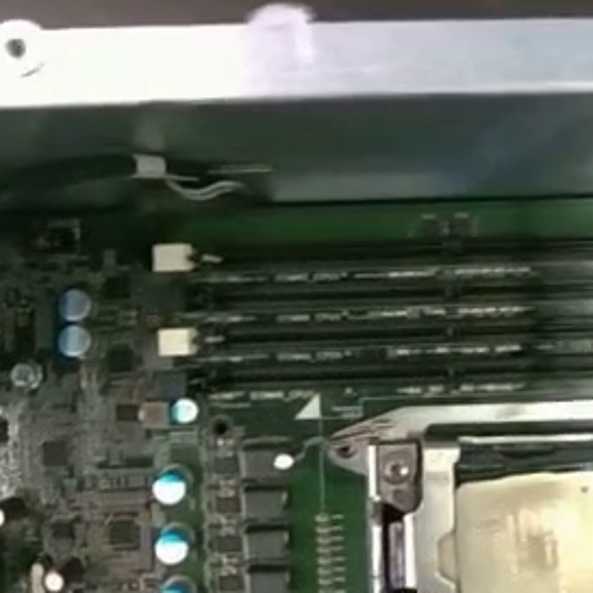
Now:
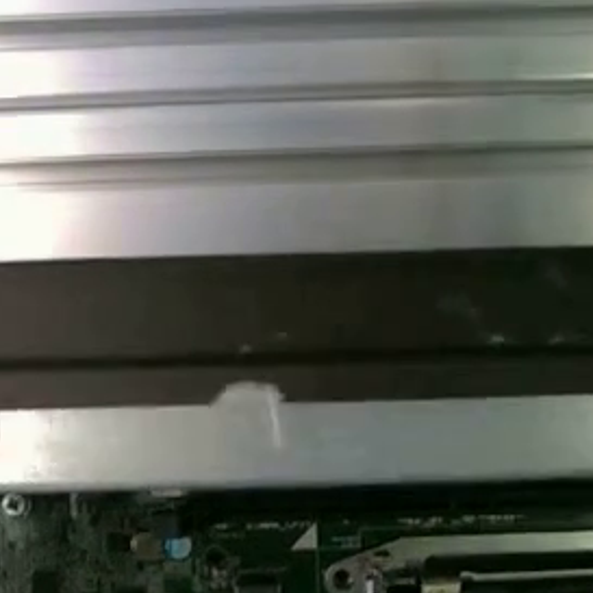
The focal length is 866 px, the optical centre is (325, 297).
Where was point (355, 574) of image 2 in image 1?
[357, 445]
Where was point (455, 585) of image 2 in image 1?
[454, 449]
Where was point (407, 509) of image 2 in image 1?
[407, 375]
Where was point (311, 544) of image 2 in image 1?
[315, 413]
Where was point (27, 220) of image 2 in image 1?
hidden
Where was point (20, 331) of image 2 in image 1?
out of view
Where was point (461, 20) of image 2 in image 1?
out of view
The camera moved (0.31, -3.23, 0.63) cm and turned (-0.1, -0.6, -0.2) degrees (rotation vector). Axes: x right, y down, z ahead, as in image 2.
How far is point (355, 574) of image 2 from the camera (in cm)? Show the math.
Same point in image 1: (357, 445)
Lens distortion: small
Without the rotation = (357, 445) rotated by (0.1, 0.6, 0.2) degrees = (366, 444)
Parallax in y = 444 − 574 = -130 px
Pixels from centre = 444 − 297 = 147 px
Depth = (focal length × move down − pixels from centre × move ahead) / parallax = (866 × (-3.23) − 147 × 0.63) / (-130) = (-2797.18 − 92.61) / (-130) = -2889.79 / (-130) = 22.2 cm
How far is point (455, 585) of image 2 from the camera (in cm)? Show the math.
Same point in image 1: (454, 449)
Lens distortion: small
Without the rotation = (454, 449) rotated by (0.1, 0.6, 0.2) degrees = (463, 448)
Parallax in y = 448 − 585 = -137 px
Pixels from centre = 448 − 297 = 151 px
Depth = (focal length × move down − pixels from centre × move ahead) / parallax = (866 × (-3.23) − 151 × 0.63) / (-137) = (-2797.18 − 95.13) / (-137) = -2892.31 / (-137) = 21.1 cm
